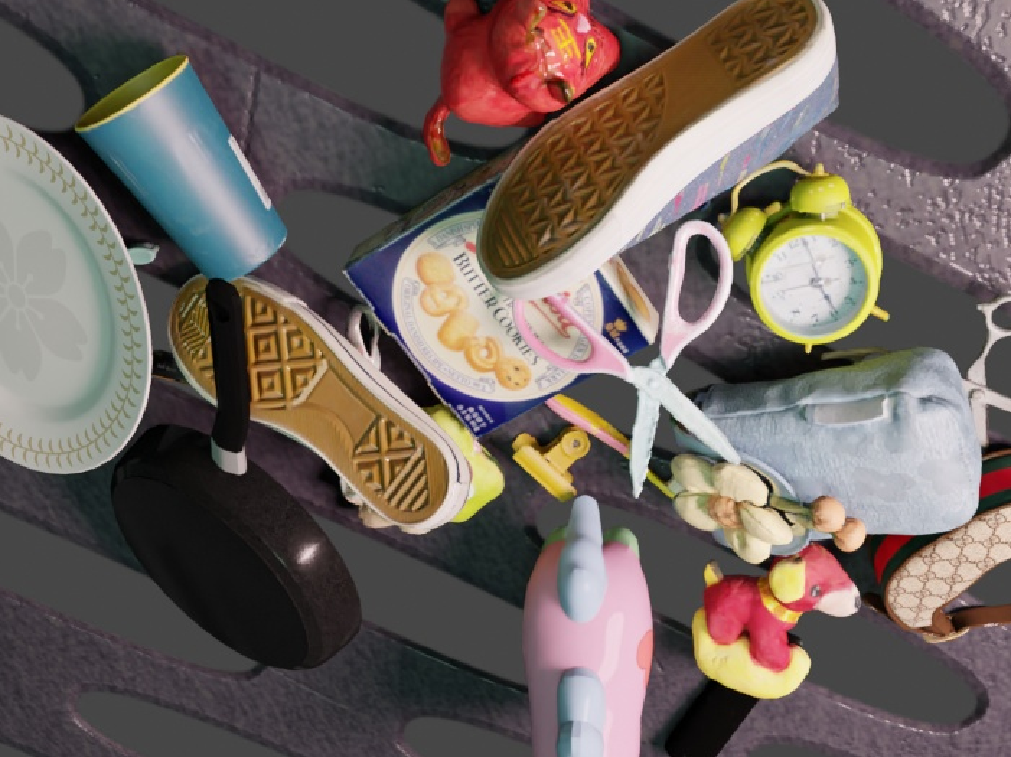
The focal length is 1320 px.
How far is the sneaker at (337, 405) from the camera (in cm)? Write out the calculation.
Edges: (177, 297), (468, 498)
True size across the line of sight ≈ 23.1 cm
Size in the image = sqrt((468 - 177)^2 + (498 - 297)^2) = 354 px
Distance = focal length * true size / size in the image = 1320 * 23.1 / 354 = 86.1 cm
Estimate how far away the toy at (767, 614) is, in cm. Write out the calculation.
Edges: (695, 611), (857, 611)
True size across the line of sight ≈ 11.5 cm
Size in the image = 857 - 695 = 162 px
Distance = focal length * true size / size in the image = 1320 * 11.5 / 162 = 93.7 cm
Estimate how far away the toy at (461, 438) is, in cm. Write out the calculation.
Edges: (366, 526), (471, 431)
True size across the line of sight ≈ 9.8 cm
Size in the image = sqrt((471 - 366)^2 + (526 - 431)^2) = 142 px
Distance = focal length * true size / size in the image = 1320 * 9.8 / 142 = 91.1 cm
